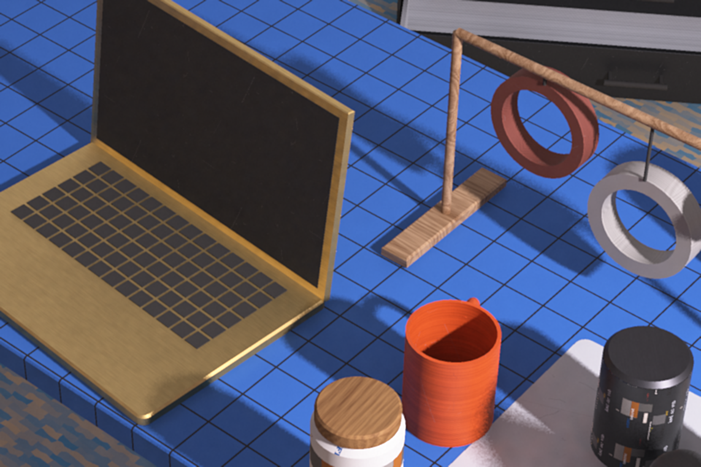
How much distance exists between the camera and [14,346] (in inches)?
69.18

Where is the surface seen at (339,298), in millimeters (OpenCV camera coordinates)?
(-10, 60, 1815)

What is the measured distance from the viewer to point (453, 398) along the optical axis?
1.637 m

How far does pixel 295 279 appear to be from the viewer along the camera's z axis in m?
1.813

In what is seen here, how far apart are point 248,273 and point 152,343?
124 mm

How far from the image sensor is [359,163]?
1.969m

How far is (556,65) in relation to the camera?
3.474m

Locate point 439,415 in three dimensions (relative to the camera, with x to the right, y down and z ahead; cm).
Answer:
(7.5, 15.2, 165.2)

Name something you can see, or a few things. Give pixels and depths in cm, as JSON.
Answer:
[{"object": "mug", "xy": [446, 387], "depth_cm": 163.0}, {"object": "can", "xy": [640, 396], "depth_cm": 159.0}]

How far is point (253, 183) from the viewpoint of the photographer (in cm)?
180.6

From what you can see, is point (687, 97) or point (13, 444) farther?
point (687, 97)

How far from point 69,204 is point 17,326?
0.166m

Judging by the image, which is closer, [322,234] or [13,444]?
[322,234]

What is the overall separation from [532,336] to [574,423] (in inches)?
4.44

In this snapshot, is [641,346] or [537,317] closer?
[641,346]

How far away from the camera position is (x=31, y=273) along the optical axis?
5.954 ft

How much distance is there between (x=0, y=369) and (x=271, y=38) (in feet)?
3.360

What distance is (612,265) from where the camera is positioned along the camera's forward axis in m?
1.859
